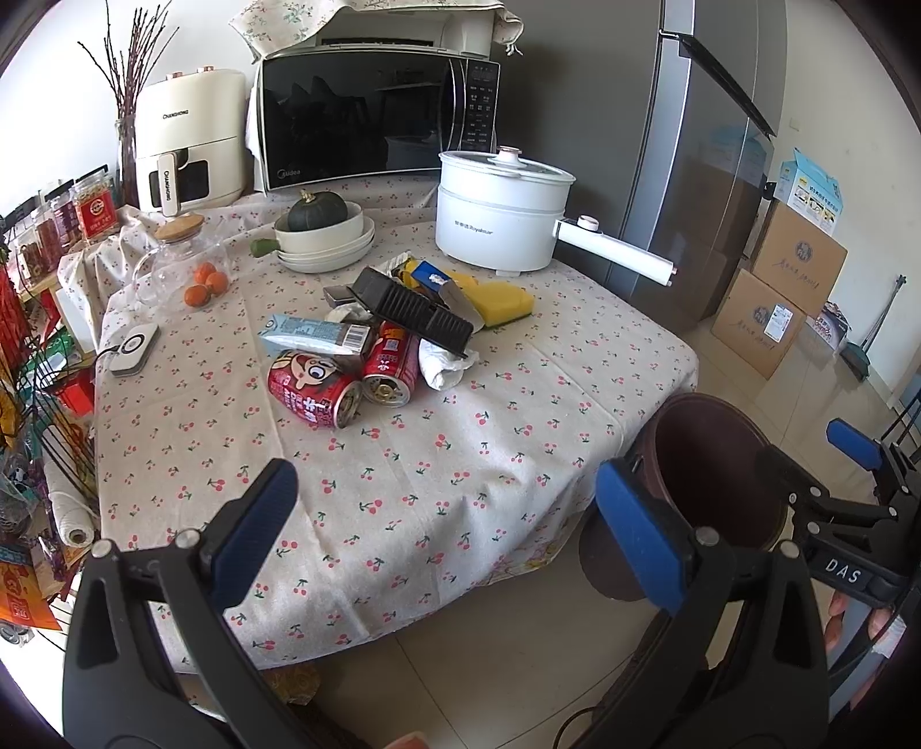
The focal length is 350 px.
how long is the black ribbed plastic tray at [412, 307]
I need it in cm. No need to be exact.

Around 12 cm, longest side.

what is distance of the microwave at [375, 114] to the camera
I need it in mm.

About 504 mm.

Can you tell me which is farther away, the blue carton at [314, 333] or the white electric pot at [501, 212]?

Probably the white electric pot.

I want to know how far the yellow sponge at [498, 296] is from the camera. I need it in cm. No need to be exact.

The camera is 45 cm from the yellow sponge at [498, 296].

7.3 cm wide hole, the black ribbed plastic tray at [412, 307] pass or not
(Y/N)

Y.

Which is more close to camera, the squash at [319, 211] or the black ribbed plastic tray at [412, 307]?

The black ribbed plastic tray is nearer.

